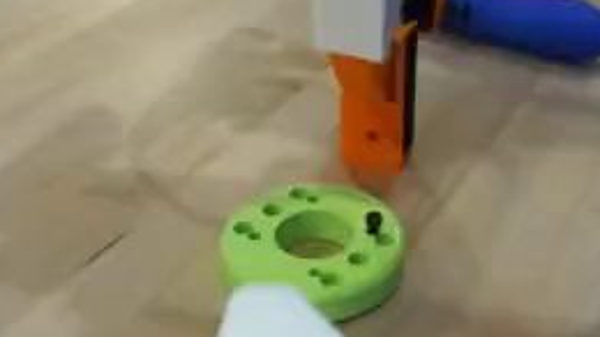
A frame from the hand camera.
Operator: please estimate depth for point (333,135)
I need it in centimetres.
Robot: 52.6 cm
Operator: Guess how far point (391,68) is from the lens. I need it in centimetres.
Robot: 44.8 cm
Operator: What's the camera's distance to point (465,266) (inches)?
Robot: 16.6 in
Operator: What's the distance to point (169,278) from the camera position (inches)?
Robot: 16.7 in
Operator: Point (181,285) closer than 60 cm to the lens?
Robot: Yes
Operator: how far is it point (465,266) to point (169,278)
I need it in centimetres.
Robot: 14.6 cm
